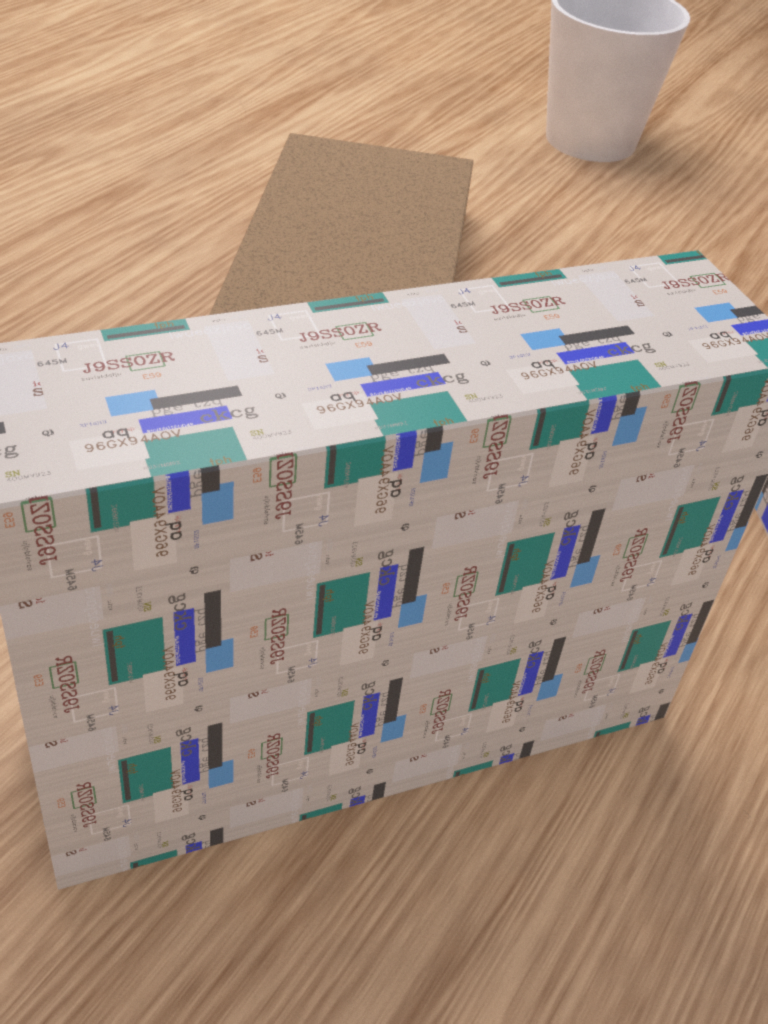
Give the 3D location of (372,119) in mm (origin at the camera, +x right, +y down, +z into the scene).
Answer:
(-7, -249, 730)

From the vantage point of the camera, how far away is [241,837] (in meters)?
0.354

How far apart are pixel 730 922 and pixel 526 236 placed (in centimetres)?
40.3

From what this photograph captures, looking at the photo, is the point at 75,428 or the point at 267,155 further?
the point at 267,155

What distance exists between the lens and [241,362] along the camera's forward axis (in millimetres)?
275

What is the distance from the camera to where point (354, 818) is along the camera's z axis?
36.3 cm

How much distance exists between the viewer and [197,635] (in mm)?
282

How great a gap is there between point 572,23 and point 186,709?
51.5 cm

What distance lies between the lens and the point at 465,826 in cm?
36.5

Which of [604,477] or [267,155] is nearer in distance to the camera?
[604,477]

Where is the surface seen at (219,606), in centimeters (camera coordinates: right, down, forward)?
(-4.0, 2.3, 27.8)

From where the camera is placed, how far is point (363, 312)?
0.968 feet

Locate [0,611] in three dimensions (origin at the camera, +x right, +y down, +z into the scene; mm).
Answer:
(-84, 22, 252)

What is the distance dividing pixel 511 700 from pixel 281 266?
0.261 meters

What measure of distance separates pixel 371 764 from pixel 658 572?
0.343 feet

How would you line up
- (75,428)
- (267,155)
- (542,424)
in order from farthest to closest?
1. (267,155)
2. (542,424)
3. (75,428)

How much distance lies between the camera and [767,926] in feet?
1.146

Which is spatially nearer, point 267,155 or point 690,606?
point 690,606

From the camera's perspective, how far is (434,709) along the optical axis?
1.130 feet

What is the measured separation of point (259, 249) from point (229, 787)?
0.292 m

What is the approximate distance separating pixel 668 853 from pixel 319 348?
20.0cm

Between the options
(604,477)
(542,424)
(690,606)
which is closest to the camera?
(542,424)

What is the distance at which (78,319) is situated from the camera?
0.544 metres
